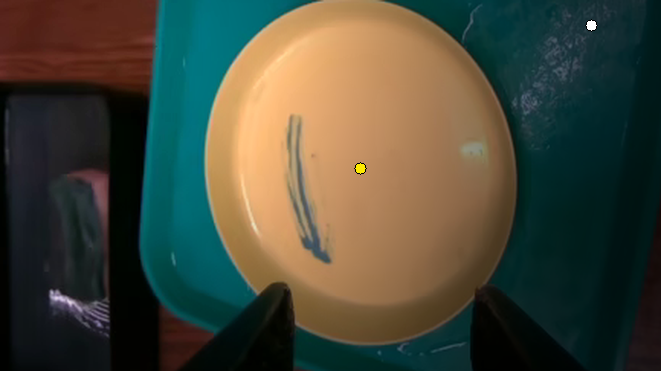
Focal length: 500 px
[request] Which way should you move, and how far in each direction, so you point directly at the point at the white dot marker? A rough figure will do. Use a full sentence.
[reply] To face the point at the white dot marker head-on, the hand should translate 4 inches right and 1 inch up.
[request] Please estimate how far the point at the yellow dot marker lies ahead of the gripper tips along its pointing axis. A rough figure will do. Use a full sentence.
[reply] The approach depth from the fingertips to the point at the yellow dot marker is about 7 inches.
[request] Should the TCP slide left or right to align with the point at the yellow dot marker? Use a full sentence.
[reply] Horizontally, the point at the yellow dot marker is offset from the gripper to the left.
